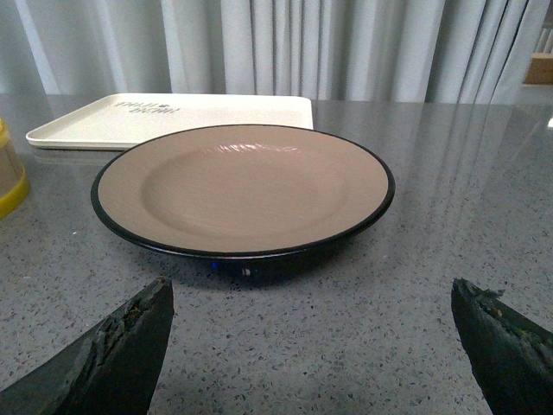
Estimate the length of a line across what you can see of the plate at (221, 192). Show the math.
True size ≈ 21.0 cm
Edges: (92, 197), (394, 186)
Size in pixels = √((394 - 92)² + (197 - 186)²) = 302 px
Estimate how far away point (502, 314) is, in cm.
8.1
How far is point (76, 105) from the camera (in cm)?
64.9
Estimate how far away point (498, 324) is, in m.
0.08
